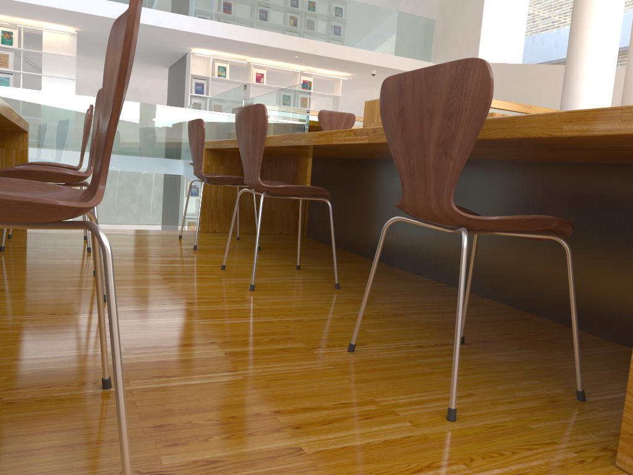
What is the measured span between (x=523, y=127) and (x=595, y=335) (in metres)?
0.98

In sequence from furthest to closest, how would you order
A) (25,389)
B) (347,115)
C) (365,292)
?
(347,115)
(365,292)
(25,389)

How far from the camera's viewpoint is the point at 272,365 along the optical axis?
1279mm

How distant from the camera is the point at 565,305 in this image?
6.20 ft

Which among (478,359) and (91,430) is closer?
(91,430)

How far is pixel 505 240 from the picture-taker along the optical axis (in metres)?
2.15

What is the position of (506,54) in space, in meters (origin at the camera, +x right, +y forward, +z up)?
(3.00, 8.66, 2.89)

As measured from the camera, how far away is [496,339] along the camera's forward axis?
1.64 meters

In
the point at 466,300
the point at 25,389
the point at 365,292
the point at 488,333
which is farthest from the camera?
the point at 488,333

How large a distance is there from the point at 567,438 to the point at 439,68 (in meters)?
0.75

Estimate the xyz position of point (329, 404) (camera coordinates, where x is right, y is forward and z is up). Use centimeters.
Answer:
(3, 109, -33)

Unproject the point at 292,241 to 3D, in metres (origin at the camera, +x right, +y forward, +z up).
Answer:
(-0.16, 3.58, -0.03)

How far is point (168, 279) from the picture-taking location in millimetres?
2125

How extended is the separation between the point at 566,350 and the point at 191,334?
3.51 feet

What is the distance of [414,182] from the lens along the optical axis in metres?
1.24

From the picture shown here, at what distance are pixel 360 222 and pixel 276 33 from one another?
617 centimetres

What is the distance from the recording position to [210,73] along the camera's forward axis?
9.31 m

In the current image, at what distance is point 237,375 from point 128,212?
8.41 ft

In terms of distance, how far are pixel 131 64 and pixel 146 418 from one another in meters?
0.60

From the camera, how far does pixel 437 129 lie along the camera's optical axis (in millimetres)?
1132

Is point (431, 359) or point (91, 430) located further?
point (431, 359)

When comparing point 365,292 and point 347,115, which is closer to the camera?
point 365,292

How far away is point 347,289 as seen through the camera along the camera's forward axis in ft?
7.26
